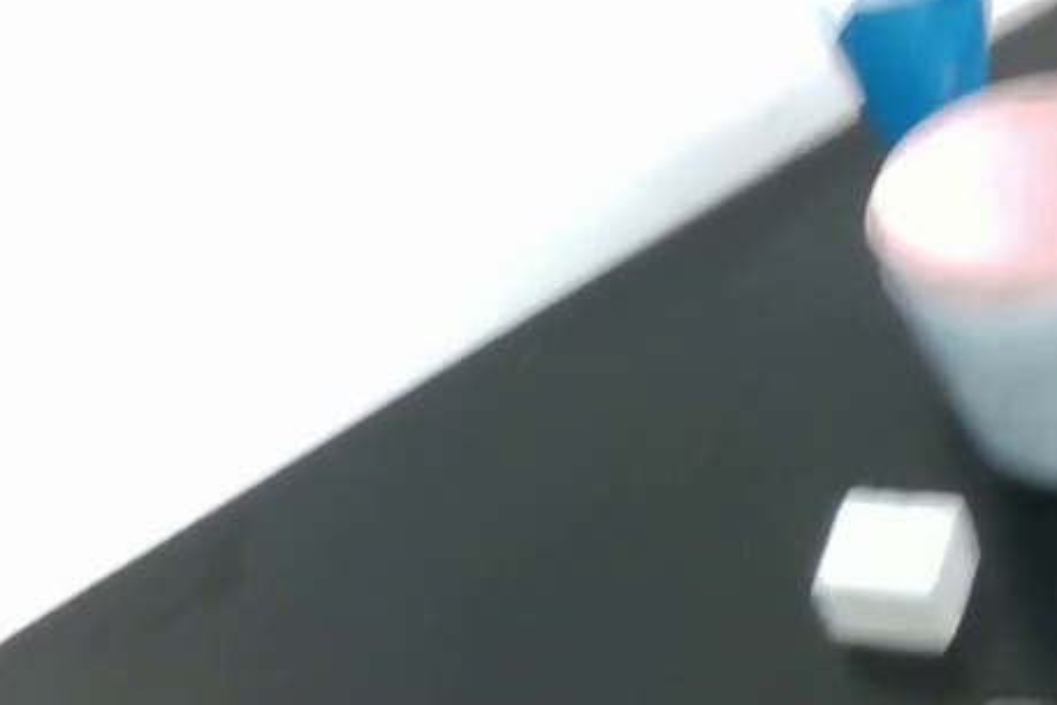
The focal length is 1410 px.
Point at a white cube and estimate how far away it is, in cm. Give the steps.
Pixel: (888, 564)
Edges: (820, 560), (972, 581)
Size in the image = √((972 − 820)² + (581 − 560)²) = 153 px
Physical size ≈ 4.4 cm
Distance from the camera = focal length × physical size ÷ size in the image = 1410 × 4.4 ÷ 153 = 40.5 cm
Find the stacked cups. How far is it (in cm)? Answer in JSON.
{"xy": [1046, 291], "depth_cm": 36.7}
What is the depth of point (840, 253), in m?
0.575
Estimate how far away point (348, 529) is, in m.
0.564
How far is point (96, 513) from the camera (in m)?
0.583
